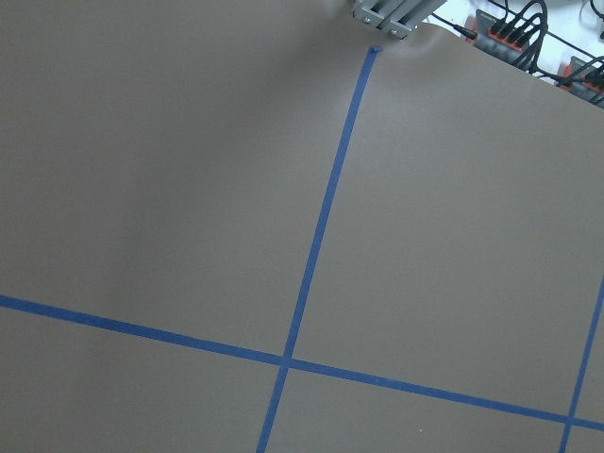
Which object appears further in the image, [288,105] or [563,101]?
[563,101]

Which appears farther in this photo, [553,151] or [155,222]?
[553,151]

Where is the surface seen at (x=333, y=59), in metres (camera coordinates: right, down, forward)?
(0.034, -0.179, 0.465)

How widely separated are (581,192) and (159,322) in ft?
1.747

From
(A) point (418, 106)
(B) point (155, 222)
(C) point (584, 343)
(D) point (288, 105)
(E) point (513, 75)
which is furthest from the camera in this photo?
(C) point (584, 343)

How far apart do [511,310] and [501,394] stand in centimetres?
10.3

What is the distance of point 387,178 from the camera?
0.486 m

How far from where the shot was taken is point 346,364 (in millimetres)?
478

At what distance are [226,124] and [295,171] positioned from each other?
0.276 feet

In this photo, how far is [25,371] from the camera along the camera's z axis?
0.394 metres

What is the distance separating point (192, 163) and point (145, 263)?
0.106 m

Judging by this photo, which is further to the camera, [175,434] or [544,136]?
[544,136]

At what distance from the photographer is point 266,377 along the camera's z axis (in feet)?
1.490

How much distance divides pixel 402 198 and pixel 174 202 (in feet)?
0.806

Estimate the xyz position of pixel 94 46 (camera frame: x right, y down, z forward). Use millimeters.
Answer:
(-191, -168, 403)

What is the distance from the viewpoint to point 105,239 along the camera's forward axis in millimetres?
410

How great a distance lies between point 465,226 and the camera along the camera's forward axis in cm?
51.4

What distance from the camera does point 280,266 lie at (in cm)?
45.6

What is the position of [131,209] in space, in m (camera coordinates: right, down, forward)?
(-0.161, -0.017, 0.415)

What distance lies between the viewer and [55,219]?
398 millimetres

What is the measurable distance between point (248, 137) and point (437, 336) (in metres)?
0.309

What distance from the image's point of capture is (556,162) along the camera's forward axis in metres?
0.547

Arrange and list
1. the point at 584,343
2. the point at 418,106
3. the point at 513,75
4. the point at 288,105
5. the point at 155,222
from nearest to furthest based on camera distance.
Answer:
the point at 155,222 → the point at 288,105 → the point at 418,106 → the point at 513,75 → the point at 584,343
